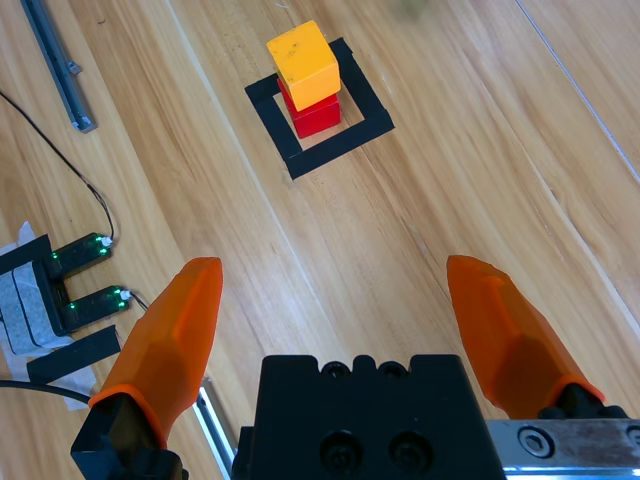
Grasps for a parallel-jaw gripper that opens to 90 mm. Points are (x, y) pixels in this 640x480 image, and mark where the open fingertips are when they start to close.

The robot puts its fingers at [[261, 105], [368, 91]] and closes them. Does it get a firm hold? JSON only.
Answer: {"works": true}

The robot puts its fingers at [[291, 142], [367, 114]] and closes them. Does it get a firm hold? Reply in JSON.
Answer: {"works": false, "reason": "misses"}

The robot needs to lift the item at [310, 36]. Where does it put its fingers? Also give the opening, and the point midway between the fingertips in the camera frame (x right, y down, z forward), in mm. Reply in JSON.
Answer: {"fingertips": [[271, 94], [344, 63]], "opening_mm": 62, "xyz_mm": [-9, -134, 308]}

